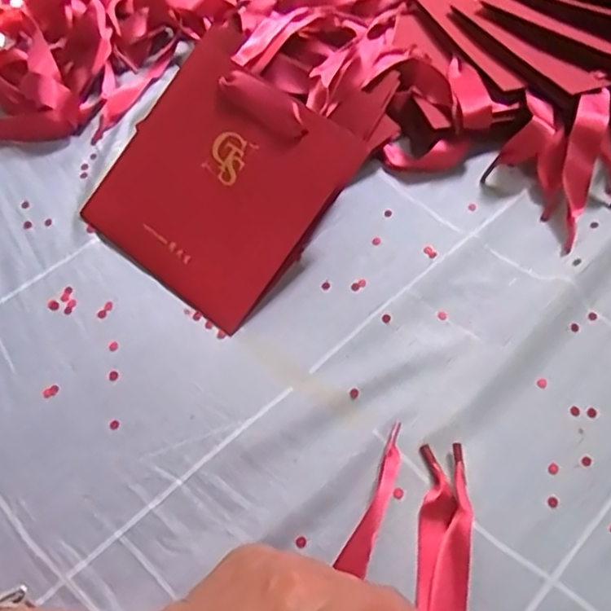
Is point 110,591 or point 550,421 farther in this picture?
point 550,421

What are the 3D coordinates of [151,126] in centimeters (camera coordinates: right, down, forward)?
(-10.2, -11.8, 40.6)

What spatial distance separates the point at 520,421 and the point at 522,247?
125mm

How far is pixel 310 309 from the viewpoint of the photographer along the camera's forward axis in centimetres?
37.9

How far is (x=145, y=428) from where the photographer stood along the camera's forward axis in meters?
0.334

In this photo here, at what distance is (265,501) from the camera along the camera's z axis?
0.311 m

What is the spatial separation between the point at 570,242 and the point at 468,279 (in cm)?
7.5

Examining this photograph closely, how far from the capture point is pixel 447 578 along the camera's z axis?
28.7 centimetres

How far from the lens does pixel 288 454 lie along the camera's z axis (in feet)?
1.066

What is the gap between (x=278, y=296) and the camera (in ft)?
1.265

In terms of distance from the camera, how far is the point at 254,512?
1.009 feet

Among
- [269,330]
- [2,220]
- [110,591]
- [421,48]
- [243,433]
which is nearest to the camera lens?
[110,591]

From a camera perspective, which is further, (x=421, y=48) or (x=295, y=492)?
(x=421, y=48)

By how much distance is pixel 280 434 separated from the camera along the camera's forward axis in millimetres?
331

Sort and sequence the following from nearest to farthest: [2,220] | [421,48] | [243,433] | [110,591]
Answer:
[110,591]
[243,433]
[2,220]
[421,48]

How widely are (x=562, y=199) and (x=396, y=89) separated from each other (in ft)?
0.451

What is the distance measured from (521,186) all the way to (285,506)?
27.8 cm

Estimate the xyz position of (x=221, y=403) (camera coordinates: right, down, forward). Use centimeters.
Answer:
(-4.7, 5.5, 34.2)

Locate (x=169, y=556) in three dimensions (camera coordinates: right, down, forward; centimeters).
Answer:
(-6.6, 12.2, 29.8)

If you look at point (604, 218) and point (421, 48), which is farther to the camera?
point (421, 48)

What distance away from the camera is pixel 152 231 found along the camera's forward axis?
38.8 centimetres

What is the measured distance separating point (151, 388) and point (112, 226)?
0.119m

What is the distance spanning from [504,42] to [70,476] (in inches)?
17.34
